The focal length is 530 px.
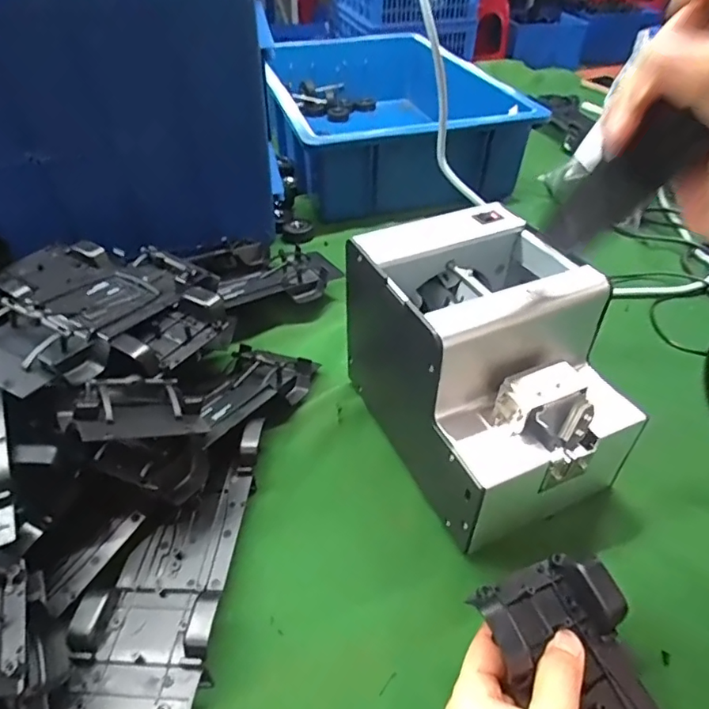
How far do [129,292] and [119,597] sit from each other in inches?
8.29

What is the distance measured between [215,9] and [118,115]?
0.418 ft

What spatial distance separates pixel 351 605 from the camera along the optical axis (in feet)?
1.062

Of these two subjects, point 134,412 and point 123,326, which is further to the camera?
point 123,326

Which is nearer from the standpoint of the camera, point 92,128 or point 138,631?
point 138,631

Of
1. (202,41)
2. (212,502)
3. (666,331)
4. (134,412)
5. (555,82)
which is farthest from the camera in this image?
(555,82)

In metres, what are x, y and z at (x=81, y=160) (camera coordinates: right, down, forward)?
(-0.248, -0.177, 0.483)

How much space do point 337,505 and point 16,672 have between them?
0.643 feet

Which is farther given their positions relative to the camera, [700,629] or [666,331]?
[666,331]

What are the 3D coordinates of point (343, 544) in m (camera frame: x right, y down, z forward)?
(-0.008, 0.126, 0.351)

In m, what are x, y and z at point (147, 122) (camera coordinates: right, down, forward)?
(-0.187, -0.210, 0.480)

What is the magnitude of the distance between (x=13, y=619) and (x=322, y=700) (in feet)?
0.535

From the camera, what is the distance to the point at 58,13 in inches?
15.55

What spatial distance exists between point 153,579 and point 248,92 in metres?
0.405

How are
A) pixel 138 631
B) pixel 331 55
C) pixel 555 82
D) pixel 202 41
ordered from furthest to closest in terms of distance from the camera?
pixel 555 82
pixel 331 55
pixel 202 41
pixel 138 631

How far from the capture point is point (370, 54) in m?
0.924

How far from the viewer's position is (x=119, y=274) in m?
0.413

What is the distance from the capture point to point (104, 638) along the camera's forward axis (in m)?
0.292

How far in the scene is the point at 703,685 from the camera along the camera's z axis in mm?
291

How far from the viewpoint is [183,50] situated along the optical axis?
43.7cm

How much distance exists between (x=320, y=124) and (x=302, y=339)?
2.018 feet

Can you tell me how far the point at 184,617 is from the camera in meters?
0.297

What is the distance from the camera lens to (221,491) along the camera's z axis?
36.6 centimetres
